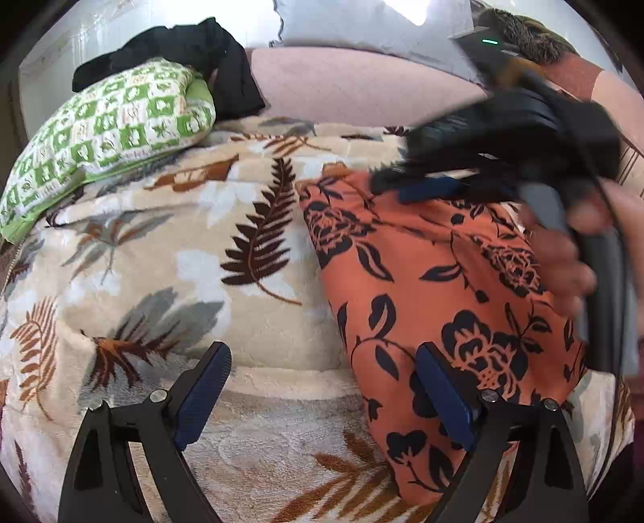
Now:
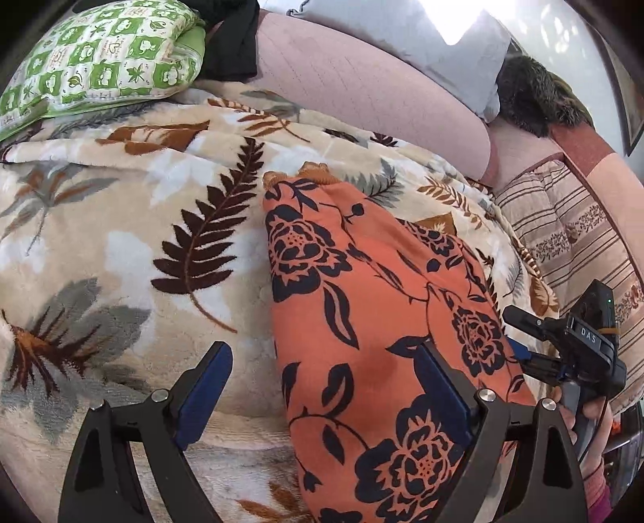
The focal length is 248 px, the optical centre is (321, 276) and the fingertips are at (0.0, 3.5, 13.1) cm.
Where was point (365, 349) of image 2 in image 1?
[400, 280]
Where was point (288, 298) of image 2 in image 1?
[330, 261]
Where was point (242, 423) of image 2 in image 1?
[314, 376]
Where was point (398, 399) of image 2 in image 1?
[439, 316]
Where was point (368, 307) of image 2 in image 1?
[396, 252]
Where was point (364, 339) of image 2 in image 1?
[397, 274]
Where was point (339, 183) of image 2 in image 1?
[356, 173]
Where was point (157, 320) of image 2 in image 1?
[231, 307]
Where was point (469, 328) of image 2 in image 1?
[505, 260]
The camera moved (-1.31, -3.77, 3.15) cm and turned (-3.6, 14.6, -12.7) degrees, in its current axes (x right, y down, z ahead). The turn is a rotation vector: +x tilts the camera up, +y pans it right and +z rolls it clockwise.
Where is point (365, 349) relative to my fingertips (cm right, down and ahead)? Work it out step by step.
Same point in image 1: (400, 280)
Lens distortion: small
Corrected for the turn = (400, 280) rotated by (3.6, -14.6, 12.7) degrees = (334, 274)
Shift in y = 274 - 349 = -75 px
Pixels from centre = 274 - 276 = -2 px
Depth = (focal length · move down - pixels from centre · move ahead) / shift = (248 · (-3.77) - (-2) · 3.15) / (-75) = (-934.96 - (-6.3)) / (-75) = -928.66 / (-75) = 12.4 cm
Right of the camera ≈ 2.3 cm
Down from the camera ≈ 3.8 cm
Offset = (right, down, depth) - fingertips = (2.3, 3.8, 12.4) - (0.0, 3.5, 13.1) = (2.3, 0.3, -0.7) cm
Between the fingers? maybe
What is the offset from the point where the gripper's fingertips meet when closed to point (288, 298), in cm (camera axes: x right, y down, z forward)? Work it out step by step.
Same point in image 1: (330, 261)
Lens distortion: small
Corrected for the turn = (330, 261) rotated by (3.6, -14.6, 12.7) degrees = (271, 240)
Shift in y = 240 - 298 = -58 px
Pixels from centre = 240 - 276 = -36 px
Depth = (focal length · move down - pixels from centre · move ahead) / shift = (248 · (-3.77) - (-36) · 3.15) / (-58) = (-934.96 - (-113.4)) / (-58) = -821.56 / (-58) = 14.2 cm
Right of the camera = (x - centre x) · depth / focal length = (288 - 321) · 14.2 / 248 = -1.9 cm
Down from the camera = (y - centre y) · depth / focal length = (298 - 276) · 14.2 / 248 = 1.3 cm
Offset = (right, down, depth) - fingertips = (-1.9, 1.3, 14.2) - (0.0, 3.5, 13.1) = (-1.9, -2.2, 1.1) cm
Between the fingers? no
